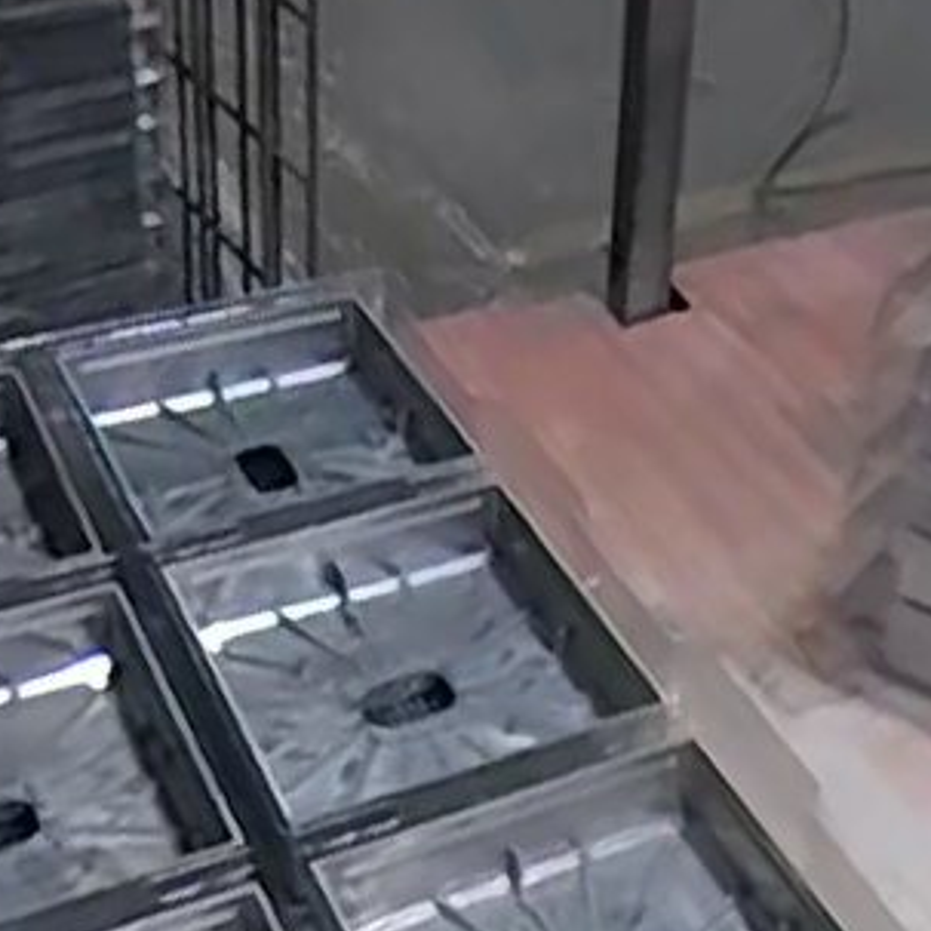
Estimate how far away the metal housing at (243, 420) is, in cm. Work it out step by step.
Edges: (105, 453), (417, 377)
Real size ~ 13.0 cm
Apparent size = sqrt((417 - 105)**2 + (453 - 377)**2) = 321 px
Focal length ~ 1870 px
Distance from the camera = focal length * real size / apparent size = 1870 * 13.0 / 321 = 75.7 cm
